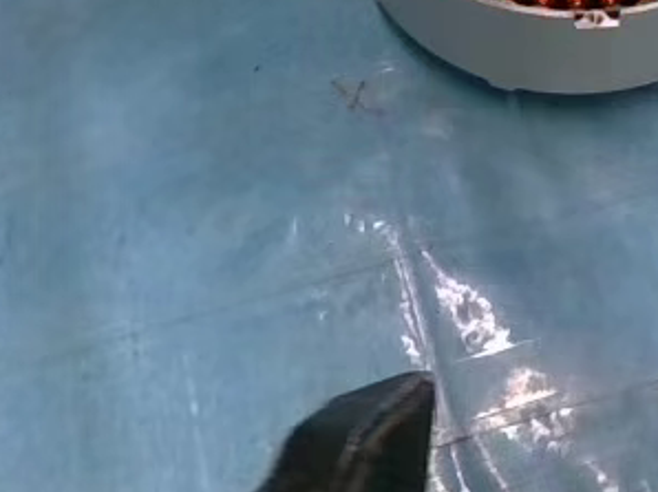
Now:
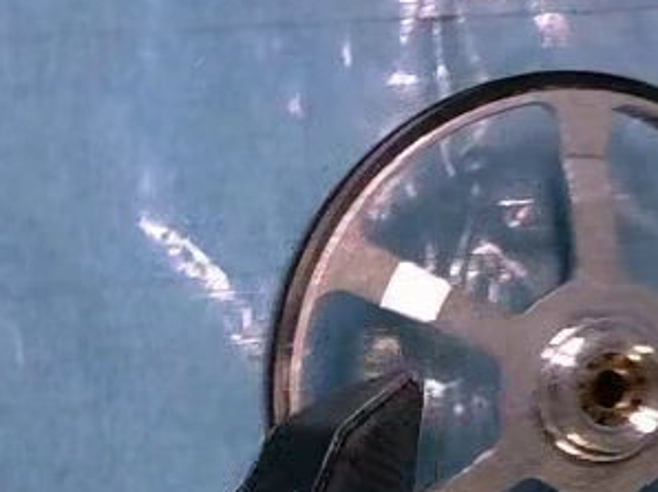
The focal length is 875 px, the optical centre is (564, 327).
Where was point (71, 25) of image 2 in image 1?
out of view
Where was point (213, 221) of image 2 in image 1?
out of view
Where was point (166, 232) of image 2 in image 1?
out of view
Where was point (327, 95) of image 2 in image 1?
out of view
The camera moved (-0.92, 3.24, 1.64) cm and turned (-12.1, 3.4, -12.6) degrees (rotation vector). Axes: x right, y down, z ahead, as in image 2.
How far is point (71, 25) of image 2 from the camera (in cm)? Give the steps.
In image 1: out of view, so can't triangulate
Depth by eye ≈ 13.3 cm
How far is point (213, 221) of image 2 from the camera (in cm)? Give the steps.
In image 1: out of view, so can't triangulate
Depth by eye ≈ 13.3 cm
